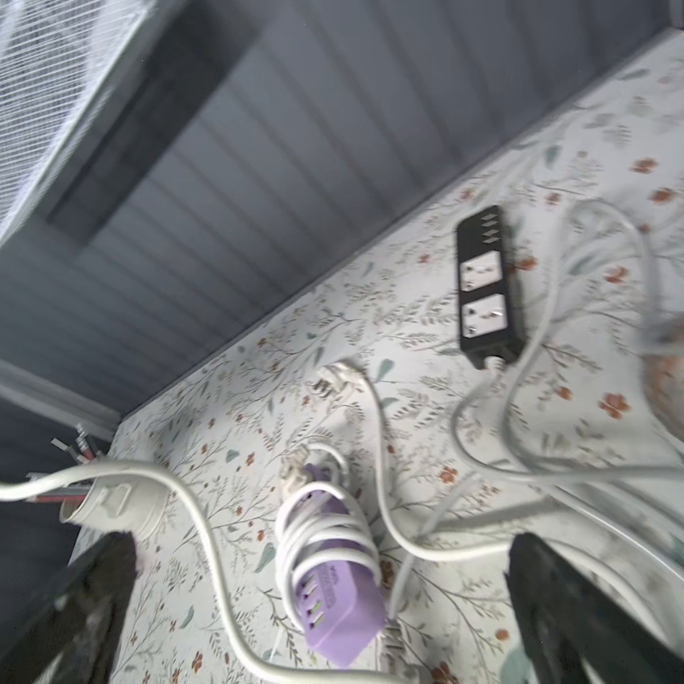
Would the black power strip at (483, 255) have to move leftward in the image to sit directly above or below the purple power strip at (338, 599)?
Answer: yes
To have a horizontal scan of the image reach the black power strip at (483, 255) only after the purple power strip at (338, 599), should it begin at the right or left edge?
Answer: left
